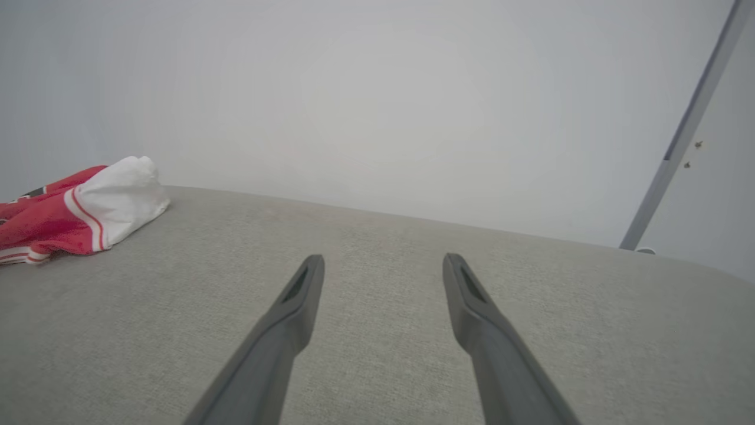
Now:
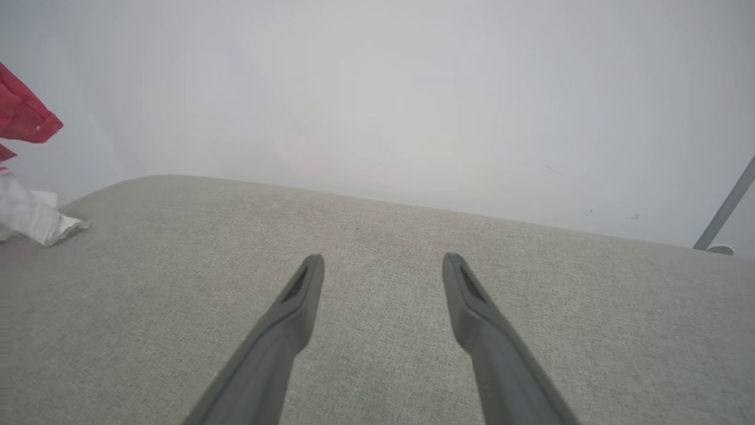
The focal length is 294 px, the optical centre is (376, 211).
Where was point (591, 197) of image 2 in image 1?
[532, 207]
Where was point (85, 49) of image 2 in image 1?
[86, 68]
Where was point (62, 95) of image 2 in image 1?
[56, 110]
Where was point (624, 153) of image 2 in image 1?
[554, 171]
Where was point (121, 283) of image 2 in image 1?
[142, 269]
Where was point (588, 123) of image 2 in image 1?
[525, 147]
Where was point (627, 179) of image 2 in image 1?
[559, 192]
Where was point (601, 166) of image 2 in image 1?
[538, 181]
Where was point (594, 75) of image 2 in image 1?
[527, 109]
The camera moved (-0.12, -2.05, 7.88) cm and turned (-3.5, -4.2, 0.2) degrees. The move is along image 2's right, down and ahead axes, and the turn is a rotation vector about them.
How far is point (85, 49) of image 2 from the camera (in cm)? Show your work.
Same point in image 1: (86, 68)
Lens distortion: too large to triangulate
Estimated depth: about 62.2 cm
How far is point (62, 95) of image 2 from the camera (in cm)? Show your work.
Same point in image 1: (56, 110)
Lens distortion: too large to triangulate
Estimated depth: about 71.8 cm
